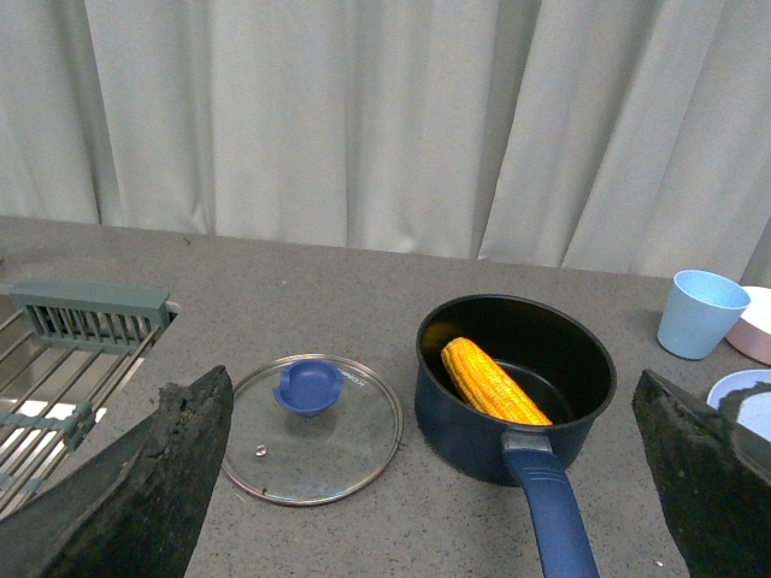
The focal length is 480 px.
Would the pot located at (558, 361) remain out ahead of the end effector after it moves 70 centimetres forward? nope
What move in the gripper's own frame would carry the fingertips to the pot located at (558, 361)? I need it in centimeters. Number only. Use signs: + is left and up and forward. (-16.2, -22.6, 29.9)
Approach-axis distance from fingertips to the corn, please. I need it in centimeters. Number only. 24.0
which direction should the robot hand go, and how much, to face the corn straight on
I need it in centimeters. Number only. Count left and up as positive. (-7.7, -20.6)
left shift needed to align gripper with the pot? nope
